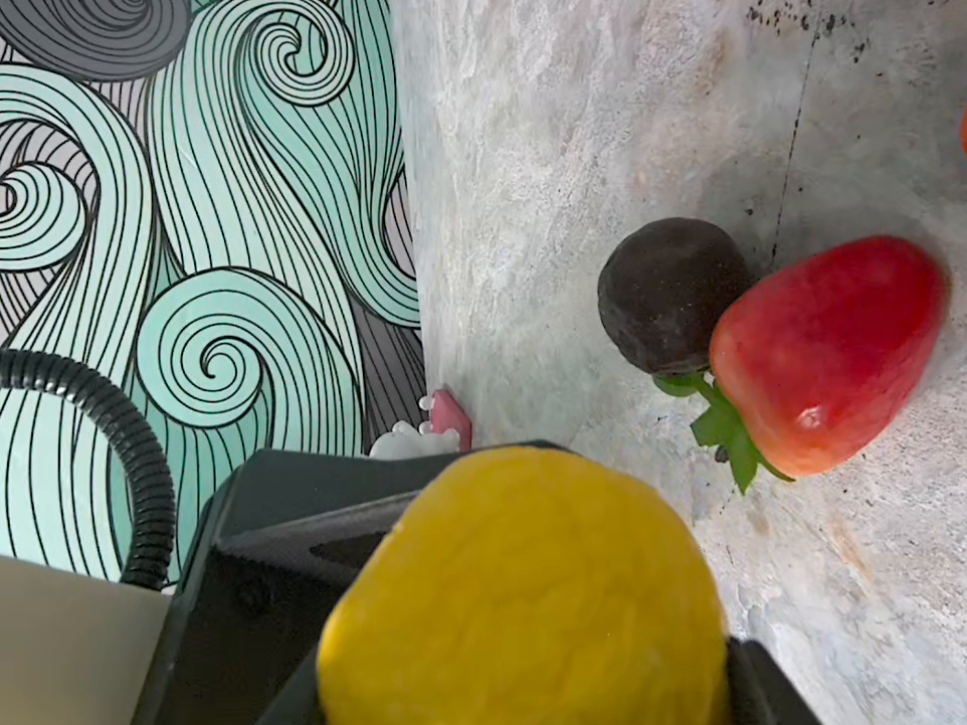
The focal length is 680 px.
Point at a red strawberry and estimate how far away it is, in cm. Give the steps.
Pixel: (819, 347)
Edge pixels: (721, 447), (928, 255)
Apparent span = √((928 - 721)² + (447 - 255)²) = 282 px
Physical span ≈ 8.3 cm
Depth = focal length · physical span / apparent span = 680 · 8.3 / 282 = 20.0 cm
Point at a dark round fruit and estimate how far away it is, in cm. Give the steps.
Pixel: (679, 277)
Edge pixels: (629, 361), (707, 223)
Apparent span = √((707 - 629)² + (361 - 223)²) = 159 px
Physical span ≈ 5.7 cm
Depth = focal length · physical span / apparent span = 680 · 5.7 / 159 = 24.4 cm
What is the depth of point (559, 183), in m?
0.405
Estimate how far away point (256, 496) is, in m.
0.138
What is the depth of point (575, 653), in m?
0.076
